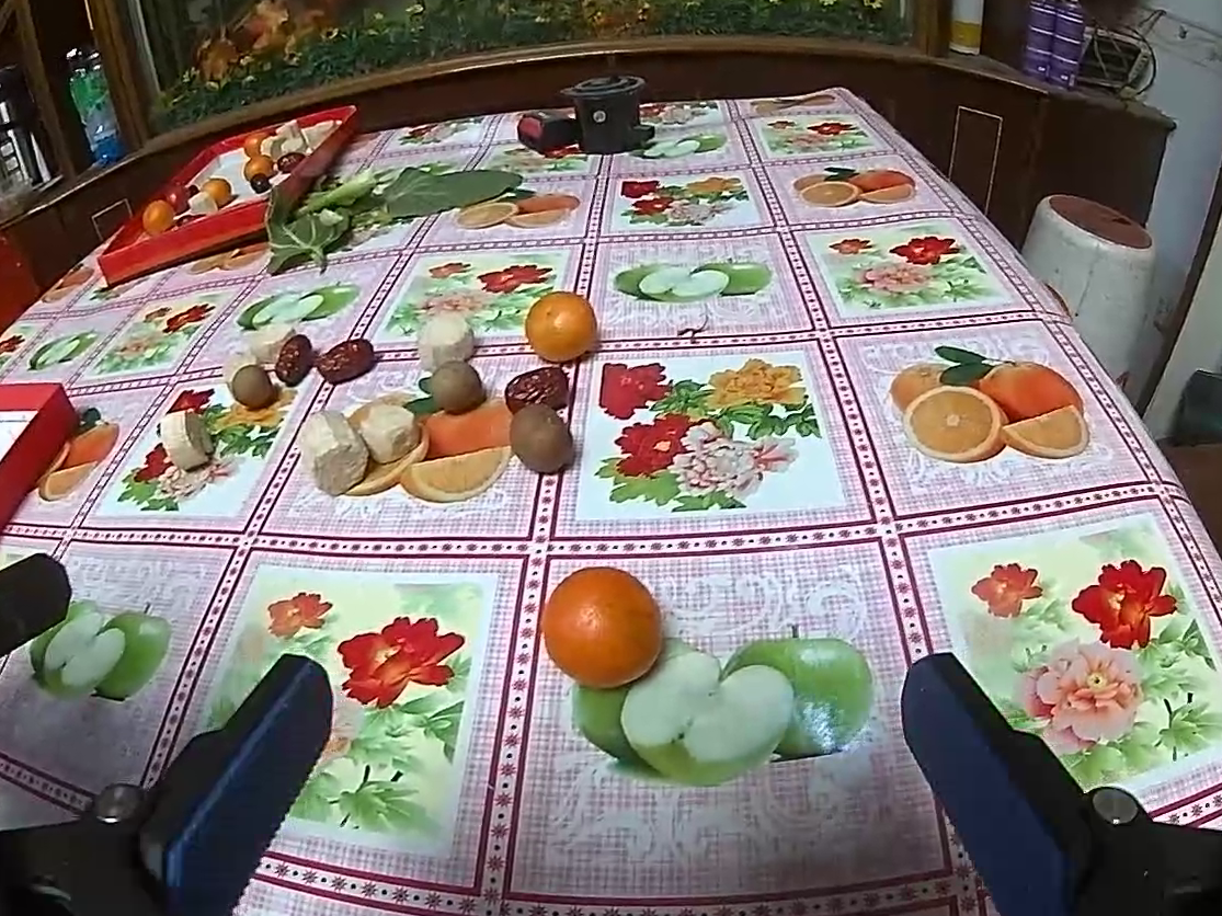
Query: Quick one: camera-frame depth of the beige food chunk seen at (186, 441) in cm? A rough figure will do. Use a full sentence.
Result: In this image, the depth of the beige food chunk seen at (186, 441) is roughly 26 cm.
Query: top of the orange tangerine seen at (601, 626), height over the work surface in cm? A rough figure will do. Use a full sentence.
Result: Measured up from the work surface, the highest point of the orange tangerine seen at (601, 626) is at 3 cm.
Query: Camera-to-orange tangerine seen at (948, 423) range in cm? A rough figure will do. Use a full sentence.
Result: The depth of the orange tangerine seen at (948, 423) is 25 cm.
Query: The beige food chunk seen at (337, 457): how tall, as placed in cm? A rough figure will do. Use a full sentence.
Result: In this pose, the height of the beige food chunk seen at (337, 457) is 2 cm.
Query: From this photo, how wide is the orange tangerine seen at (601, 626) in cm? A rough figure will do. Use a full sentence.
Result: Edge to edge, the orange tangerine seen at (601, 626) spans 3 cm.
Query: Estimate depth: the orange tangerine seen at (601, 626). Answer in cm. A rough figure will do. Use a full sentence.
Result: Along the camera's viewing axis, the orange tangerine seen at (601, 626) is 17 cm out.
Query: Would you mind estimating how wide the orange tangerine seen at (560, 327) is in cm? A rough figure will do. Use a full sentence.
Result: Measured across, the orange tangerine seen at (560, 327) comes to 3 cm.
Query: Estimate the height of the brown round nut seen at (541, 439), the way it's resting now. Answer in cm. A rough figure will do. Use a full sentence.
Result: The brown round nut seen at (541, 439) stands 2 cm high.
